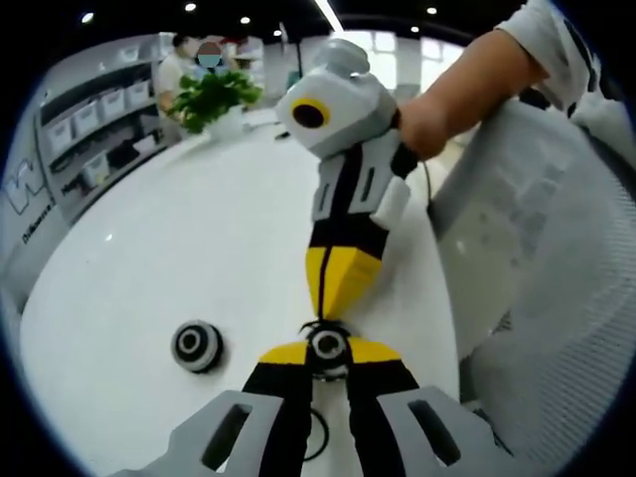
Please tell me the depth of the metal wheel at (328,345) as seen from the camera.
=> Around 5.0 in.
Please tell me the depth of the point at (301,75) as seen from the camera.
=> Around 59.8 in.
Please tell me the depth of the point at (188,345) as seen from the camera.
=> Around 4.6 in.
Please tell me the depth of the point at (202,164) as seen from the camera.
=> Around 19.0 in.
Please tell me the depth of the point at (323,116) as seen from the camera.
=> Around 4.9 in.
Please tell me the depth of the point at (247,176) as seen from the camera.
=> Around 14.4 in.
